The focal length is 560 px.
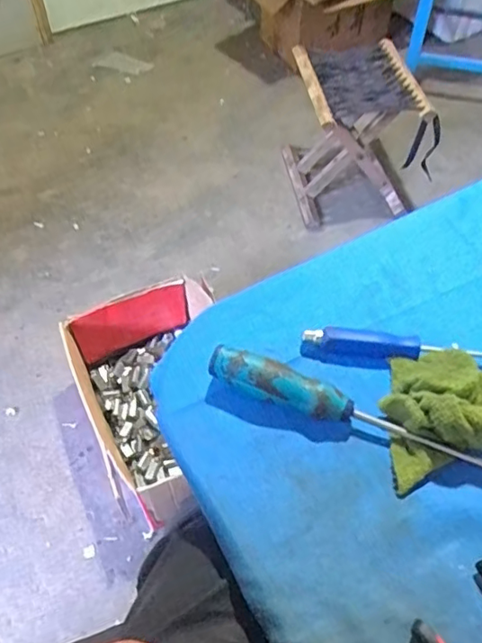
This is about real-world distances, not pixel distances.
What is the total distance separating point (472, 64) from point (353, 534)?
73.87 inches

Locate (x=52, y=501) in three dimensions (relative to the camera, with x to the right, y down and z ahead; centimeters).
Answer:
(-34.5, 32.9, 102.6)

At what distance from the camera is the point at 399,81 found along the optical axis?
1.324 metres

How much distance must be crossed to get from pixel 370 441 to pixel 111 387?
785 mm

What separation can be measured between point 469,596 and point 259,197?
133.2 cm

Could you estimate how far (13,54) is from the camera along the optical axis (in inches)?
81.69

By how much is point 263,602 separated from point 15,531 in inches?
31.37

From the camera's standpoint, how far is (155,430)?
107.1 cm

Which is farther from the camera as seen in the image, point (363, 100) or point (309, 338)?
point (363, 100)

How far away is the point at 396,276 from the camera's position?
1.652 ft

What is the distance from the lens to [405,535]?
14.24 inches

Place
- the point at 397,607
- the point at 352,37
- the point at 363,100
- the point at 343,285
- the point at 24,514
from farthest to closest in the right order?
1. the point at 352,37
2. the point at 363,100
3. the point at 24,514
4. the point at 343,285
5. the point at 397,607

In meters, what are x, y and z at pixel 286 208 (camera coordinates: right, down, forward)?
(0.117, -0.291, 1.469)

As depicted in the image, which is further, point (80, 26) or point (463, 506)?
point (80, 26)

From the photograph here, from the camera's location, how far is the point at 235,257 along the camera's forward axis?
144.1cm

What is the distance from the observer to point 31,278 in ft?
4.481

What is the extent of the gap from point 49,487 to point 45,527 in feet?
0.237

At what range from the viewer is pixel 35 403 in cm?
114.7

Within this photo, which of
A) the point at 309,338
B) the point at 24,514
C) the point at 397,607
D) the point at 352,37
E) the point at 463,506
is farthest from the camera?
the point at 352,37

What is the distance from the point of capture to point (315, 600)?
0.338 metres

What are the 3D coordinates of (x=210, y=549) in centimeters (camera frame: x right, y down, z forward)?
(-2.1, 16.0, 39.3)

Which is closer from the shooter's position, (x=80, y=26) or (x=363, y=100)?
(x=363, y=100)

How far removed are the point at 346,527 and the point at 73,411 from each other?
86.0 centimetres
